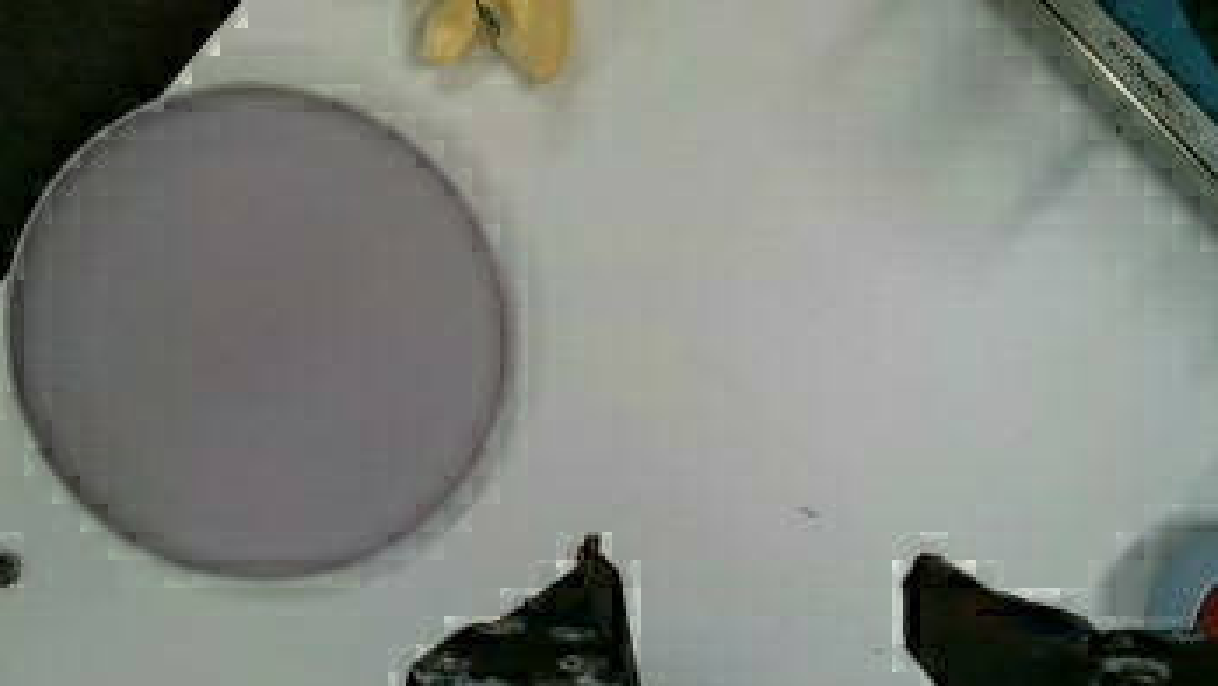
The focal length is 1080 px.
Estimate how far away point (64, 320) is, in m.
0.51
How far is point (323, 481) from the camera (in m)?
0.52
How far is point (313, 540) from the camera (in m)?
0.52
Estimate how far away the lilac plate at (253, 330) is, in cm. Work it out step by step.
True size ≈ 23.4 cm
Opposite edges: (259, 85), (259, 575)
Size in the image = 575 − 85 = 490 px
Distance from the camera = focal length × true size / size in the image = 1080 × 23.4 / 490 = 51.6 cm
